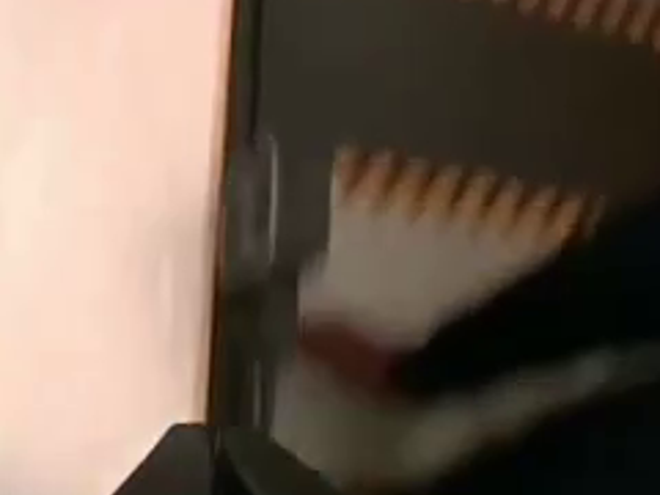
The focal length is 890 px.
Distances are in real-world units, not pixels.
Prompt: How far is the point at (185, 94) from the point at (204, 268)?
Response: 3.2 inches

Prompt: Between the point at (53, 383) and the point at (218, 141), how far is it?
Response: 5.3 inches

Prompt: Along the viewing direction, how far away is the point at (185, 94)?
Response: 15.9 inches

Prompt: The point at (20, 125) is less than 20 inches from camera, true? True or false?
Response: true

Prompt: How far apart, point to point, are the point at (20, 125) and the point at (97, 34)?
Response: 2.3 inches

Prompt: Which of the point at (53, 383) or the point at (97, 34) is the shorter distance from the camera?
Response: the point at (53, 383)

Prompt: Depth estimate for the point at (204, 268), please.
Response: 15.1 inches

Prompt: How far into the scene is the point at (119, 292), counting from the camera?
Response: 14.2 inches

